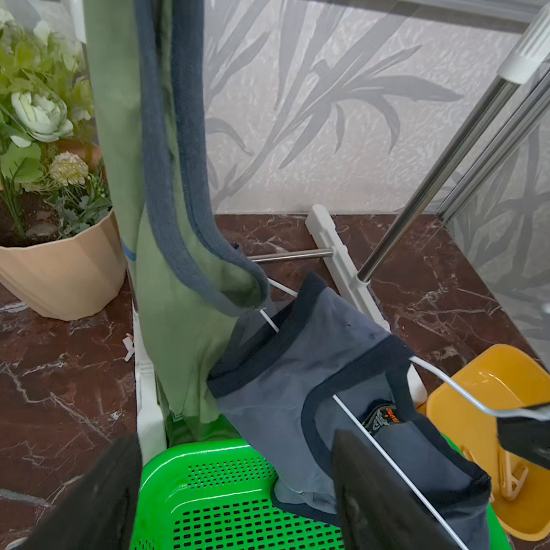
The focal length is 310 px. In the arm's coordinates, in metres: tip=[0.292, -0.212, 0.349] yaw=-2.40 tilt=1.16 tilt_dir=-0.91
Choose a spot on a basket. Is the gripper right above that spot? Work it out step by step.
Basket: pixel (206, 507)
Where the gripper would land: (183, 516)
Offset right in the image ≈ 0.024 m
Offset up in the image ≈ 0.007 m
Image right, in the arm's axes = (cos(yaw), sin(yaw)) = (cos(-2.40), sin(-2.40)) = (-0.737, -0.675)
Image up, in the arm's axes = (-sin(yaw), cos(yaw)) = (0.675, -0.737)
Move = offset right · image right + offset up · image up = 0.024 · (-0.737, -0.675) + 0.007 · (0.675, -0.737) = (-0.013, -0.021) m
New position = tip + move = (0.292, -0.212) + (-0.013, -0.021) = (0.279, -0.233) m
Length of the move = √((-0.013)² + (-0.021)²) = 0.025 m
Lined up (within 0.02 m)? 0.025 ≥ 0.02, so no
